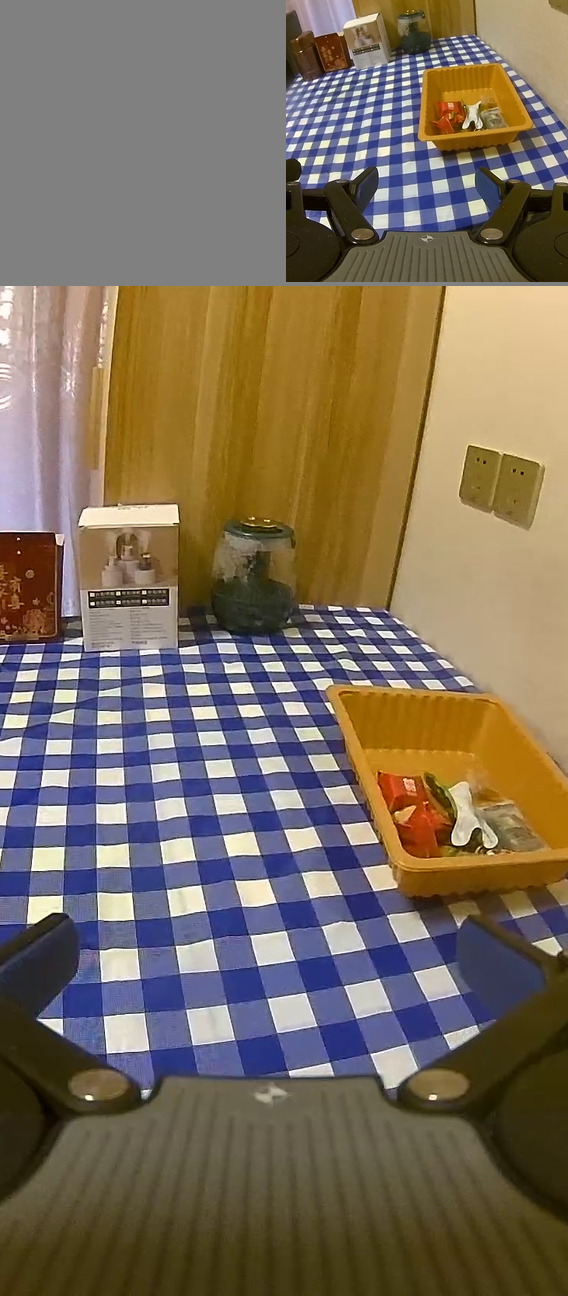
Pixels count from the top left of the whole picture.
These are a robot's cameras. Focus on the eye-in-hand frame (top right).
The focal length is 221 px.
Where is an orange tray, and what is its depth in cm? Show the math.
Location: (515, 93)
Opposite edges: (420, 112), (522, 102)
Size in pixels = sqrt((522 - 420)^2 + (112 - 102)^2) = 102 px
True size: about 21.5 cm
Depth = focal length * true size / size in pixels = 221 * 21.5 / 102 = 46.6 cm
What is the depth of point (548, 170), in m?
0.361
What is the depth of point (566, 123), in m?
0.435
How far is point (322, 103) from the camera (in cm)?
67.7
